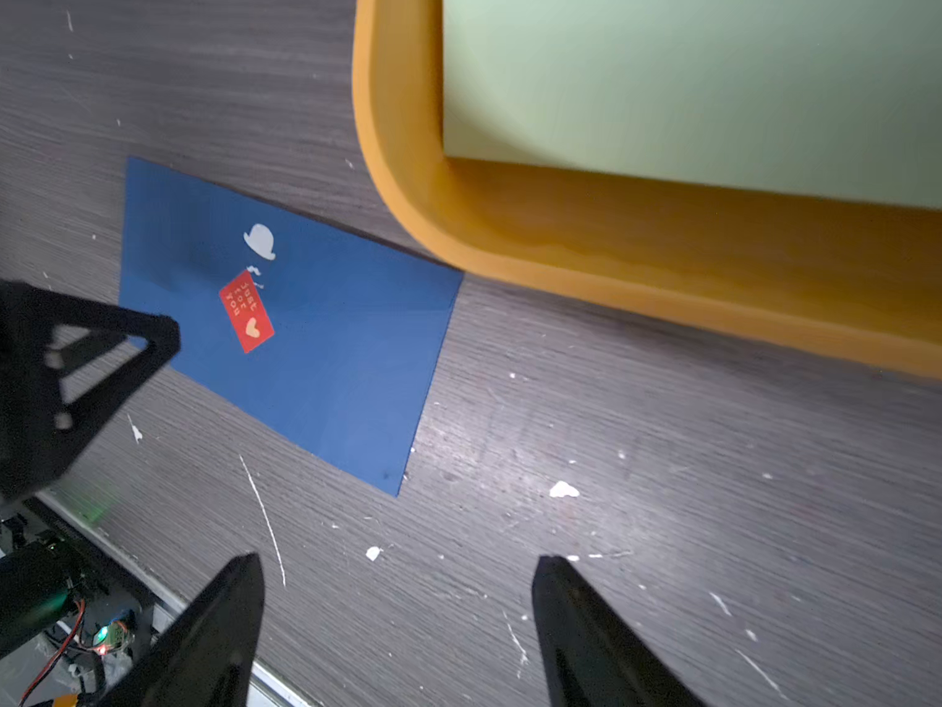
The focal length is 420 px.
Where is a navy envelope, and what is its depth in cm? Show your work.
Location: (334, 380)
Edges: (235, 404), (301, 216)
Apparent size = sqrt((301 - 235)^2 + (404 - 216)^2) = 199 px
Actual size: about 11.3 cm
Depth = focal length * actual size / apparent size = 420 * 11.3 / 199 = 23.8 cm
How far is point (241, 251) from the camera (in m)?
0.230
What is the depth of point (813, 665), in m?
0.148
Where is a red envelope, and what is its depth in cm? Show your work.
Location: (239, 293)
Edges: (233, 280), (260, 344)
Apparent size = sqrt((260 - 233)^2 + (344 - 280)^2) = 69 px
Actual size: about 3.7 cm
Depth = focal length * actual size / apparent size = 420 * 3.7 / 69 = 22.5 cm
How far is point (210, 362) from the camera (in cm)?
25.6
